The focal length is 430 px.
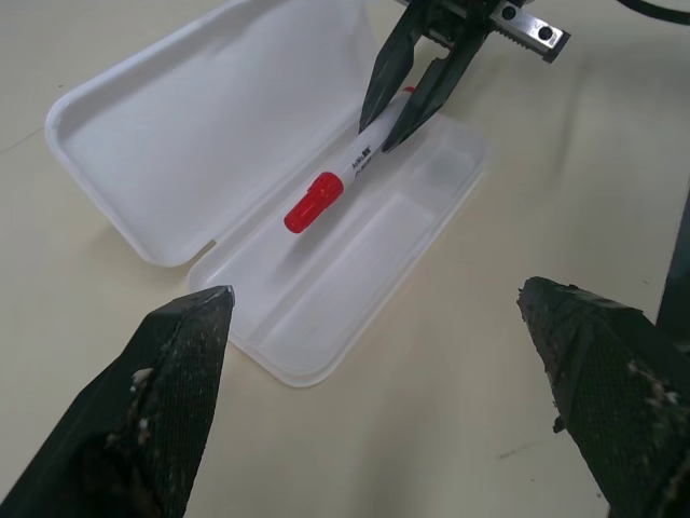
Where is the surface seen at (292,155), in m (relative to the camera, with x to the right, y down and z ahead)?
(-0.031, -0.064, 0.259)

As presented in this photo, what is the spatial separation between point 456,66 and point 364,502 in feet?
0.698

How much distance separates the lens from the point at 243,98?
0.743 feet

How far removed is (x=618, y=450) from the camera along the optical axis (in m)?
0.067

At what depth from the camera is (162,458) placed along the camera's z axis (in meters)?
0.063

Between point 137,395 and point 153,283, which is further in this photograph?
point 153,283

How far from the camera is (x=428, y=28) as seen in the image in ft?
0.737

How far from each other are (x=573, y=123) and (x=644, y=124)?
0.053m

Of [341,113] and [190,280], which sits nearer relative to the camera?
[190,280]

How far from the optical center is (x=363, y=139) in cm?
22.8

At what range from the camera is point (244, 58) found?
0.728ft

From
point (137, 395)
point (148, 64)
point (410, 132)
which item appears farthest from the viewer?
point (410, 132)

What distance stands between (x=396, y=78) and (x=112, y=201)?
0.517 feet

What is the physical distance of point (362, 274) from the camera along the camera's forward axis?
23.2cm

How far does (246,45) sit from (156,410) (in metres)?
0.210

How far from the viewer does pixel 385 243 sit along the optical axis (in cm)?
24.2

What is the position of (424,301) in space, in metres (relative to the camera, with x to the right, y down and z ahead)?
(0.042, 0.021, 0.225)

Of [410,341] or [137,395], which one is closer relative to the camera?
[137,395]

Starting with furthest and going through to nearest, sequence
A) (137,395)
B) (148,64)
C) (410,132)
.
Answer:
(410,132), (148,64), (137,395)

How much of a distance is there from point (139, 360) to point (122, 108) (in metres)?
0.158

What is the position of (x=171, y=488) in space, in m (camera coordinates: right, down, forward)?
(-0.027, 0.036, 0.066)

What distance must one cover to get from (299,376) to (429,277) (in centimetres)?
8.7

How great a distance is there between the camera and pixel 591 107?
30.9 cm
